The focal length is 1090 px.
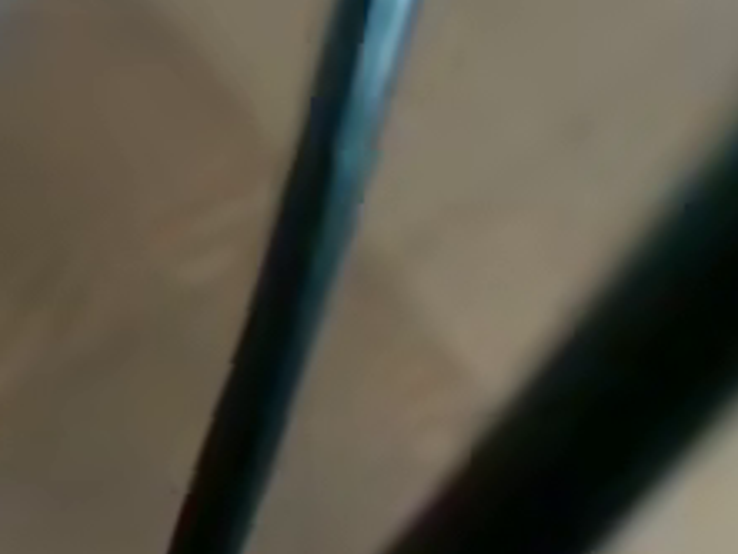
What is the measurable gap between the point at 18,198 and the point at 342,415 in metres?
0.241

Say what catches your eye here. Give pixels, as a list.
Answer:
- black cable [335, 138]

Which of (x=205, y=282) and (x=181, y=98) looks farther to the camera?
(x=181, y=98)

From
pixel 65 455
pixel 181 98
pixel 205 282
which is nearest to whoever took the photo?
pixel 65 455

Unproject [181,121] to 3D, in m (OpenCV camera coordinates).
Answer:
(-0.135, -0.111, 0.764)

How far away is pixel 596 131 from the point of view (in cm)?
79.3

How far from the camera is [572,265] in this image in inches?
32.40

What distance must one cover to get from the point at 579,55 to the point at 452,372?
24.7cm

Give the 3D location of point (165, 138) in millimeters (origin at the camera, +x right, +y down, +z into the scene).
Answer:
(-141, -94, 728)

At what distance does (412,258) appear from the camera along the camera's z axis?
0.859 metres

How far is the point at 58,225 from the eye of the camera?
56.0 centimetres

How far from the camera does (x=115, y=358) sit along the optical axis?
524 mm

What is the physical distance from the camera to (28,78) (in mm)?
638

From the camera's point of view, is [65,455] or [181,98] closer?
[65,455]

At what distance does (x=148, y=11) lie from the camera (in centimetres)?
85.5

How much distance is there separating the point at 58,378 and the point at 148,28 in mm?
431

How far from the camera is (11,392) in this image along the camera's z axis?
45.0 cm

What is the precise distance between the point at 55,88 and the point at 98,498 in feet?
0.991
